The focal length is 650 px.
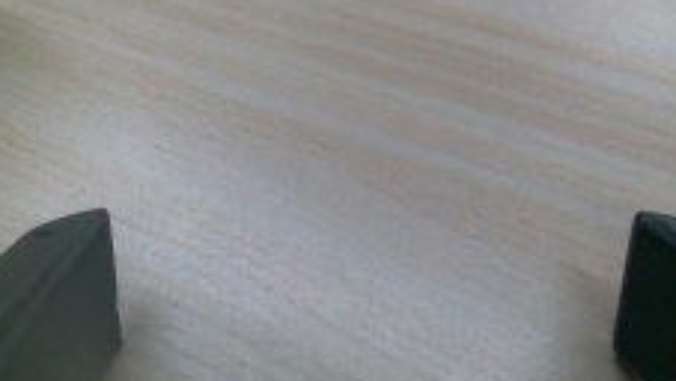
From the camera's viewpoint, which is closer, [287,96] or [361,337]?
[361,337]

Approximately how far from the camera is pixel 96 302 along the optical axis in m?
0.082

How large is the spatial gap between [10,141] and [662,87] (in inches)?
4.93

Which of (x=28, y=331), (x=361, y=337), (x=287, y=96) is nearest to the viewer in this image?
(x=28, y=331)

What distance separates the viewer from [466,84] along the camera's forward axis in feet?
0.419

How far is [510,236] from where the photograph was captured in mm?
113

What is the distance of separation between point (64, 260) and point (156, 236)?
3.7 cm

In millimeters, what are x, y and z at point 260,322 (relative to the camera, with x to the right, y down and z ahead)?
(-13, 22, 104)

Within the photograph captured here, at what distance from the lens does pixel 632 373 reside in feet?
0.336

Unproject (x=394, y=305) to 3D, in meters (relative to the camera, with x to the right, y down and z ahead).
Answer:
(0.009, 0.019, 0.106)

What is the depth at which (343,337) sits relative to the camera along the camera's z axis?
0.103 metres

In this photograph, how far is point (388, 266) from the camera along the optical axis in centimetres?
10.9

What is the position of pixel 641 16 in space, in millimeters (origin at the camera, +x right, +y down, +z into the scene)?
(63, -36, 137)

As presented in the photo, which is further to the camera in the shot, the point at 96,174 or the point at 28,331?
the point at 96,174

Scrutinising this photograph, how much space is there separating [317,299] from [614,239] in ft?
0.172

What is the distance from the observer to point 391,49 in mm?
131

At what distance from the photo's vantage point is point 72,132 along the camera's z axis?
4.72 inches

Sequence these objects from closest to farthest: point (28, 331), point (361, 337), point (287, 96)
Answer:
point (28, 331), point (361, 337), point (287, 96)

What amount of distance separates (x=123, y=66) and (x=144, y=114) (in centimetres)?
1.3

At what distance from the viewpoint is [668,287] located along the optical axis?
81 millimetres

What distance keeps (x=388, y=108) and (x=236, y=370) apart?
5.6 cm

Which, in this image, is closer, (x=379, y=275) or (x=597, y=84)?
(x=379, y=275)

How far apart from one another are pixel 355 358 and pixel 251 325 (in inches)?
0.69
